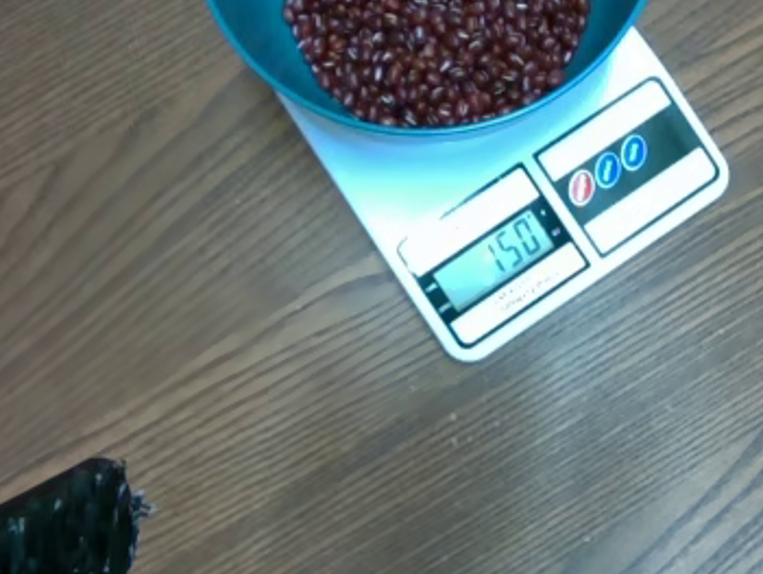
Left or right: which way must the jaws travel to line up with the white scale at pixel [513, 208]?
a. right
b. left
a
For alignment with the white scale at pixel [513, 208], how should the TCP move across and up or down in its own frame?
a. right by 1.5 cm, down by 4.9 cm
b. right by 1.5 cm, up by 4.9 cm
a
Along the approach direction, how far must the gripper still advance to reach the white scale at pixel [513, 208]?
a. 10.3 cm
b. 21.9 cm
b
